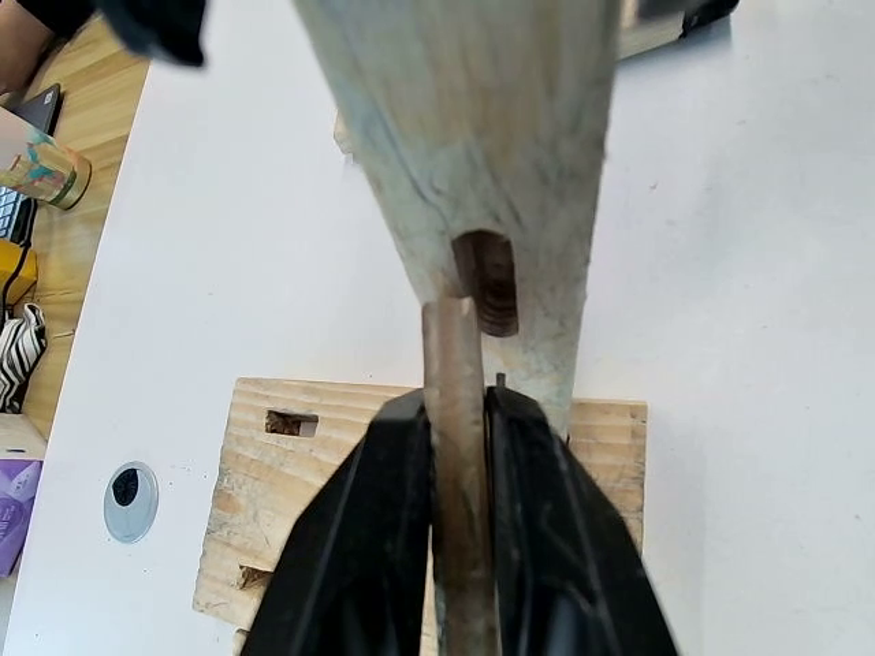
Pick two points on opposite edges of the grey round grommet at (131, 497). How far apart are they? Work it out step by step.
True size ≈ 5.5 cm
Endpoints: (131, 462), (131, 543)
Size in the image = 543 - 462 = 81 px
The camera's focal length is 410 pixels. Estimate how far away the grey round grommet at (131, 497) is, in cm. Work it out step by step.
Distance = focal length × true size / size in the image = 410 × 5.5 / 81 = 27.8 cm
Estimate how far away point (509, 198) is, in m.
0.066
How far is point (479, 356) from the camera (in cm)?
8.3
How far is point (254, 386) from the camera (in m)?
0.227
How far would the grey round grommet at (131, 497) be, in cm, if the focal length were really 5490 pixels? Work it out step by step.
Distance = focal length × true size / size in the image = 5490 × 5.5 / 81 = 372.8 cm
